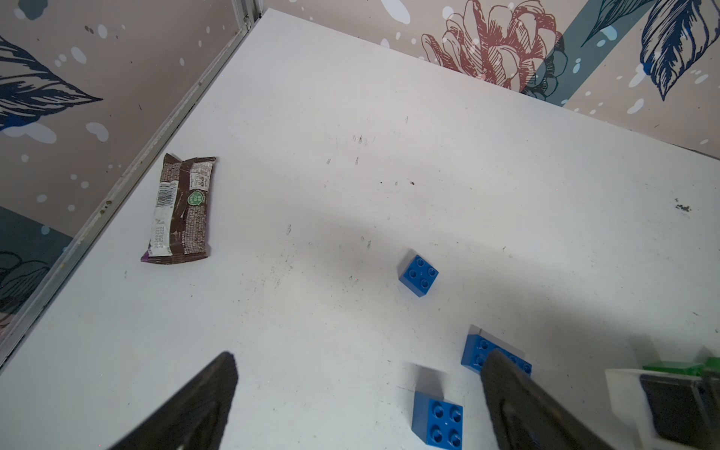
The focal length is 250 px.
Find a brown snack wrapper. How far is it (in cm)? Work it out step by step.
Pixel: (176, 244)
Opposite edges: (173, 263), (182, 161)
Span in pixels = √((182 − 173)² + (263 − 161)²) = 102 px
Real span ≈ 11.6 cm
Distance = focal length × real span ÷ span in pixels = 250 × 11.6 ÷ 102 = 28.4 cm
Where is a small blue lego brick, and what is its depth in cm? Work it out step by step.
Pixel: (418, 277)
Opposite edges: (409, 288), (429, 264)
Span in pixels = √((429 − 409)² + (288 − 264)²) = 31 px
Real span ≈ 3.5 cm
Distance = focal length × real span ÷ span in pixels = 250 × 3.5 ÷ 31 = 28.2 cm
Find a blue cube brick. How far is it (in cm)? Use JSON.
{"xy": [478, 345], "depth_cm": 26.4}
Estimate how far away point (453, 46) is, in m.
0.468
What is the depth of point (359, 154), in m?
0.365
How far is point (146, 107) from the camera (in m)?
0.359
